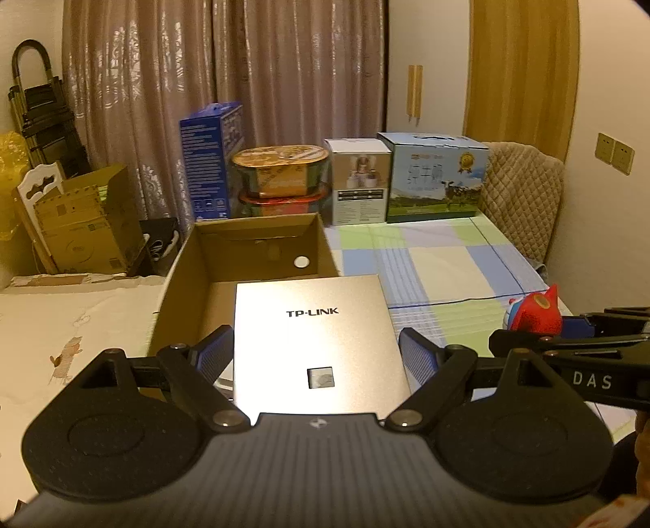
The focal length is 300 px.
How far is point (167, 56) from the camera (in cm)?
118.2
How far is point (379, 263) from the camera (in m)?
0.60
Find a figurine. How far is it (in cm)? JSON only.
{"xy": [536, 313], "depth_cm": 15.2}
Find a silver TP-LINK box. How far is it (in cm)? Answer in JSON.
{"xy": [317, 337], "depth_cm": 14.8}
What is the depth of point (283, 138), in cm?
155.9
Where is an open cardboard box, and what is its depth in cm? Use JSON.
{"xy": [244, 252], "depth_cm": 51.5}
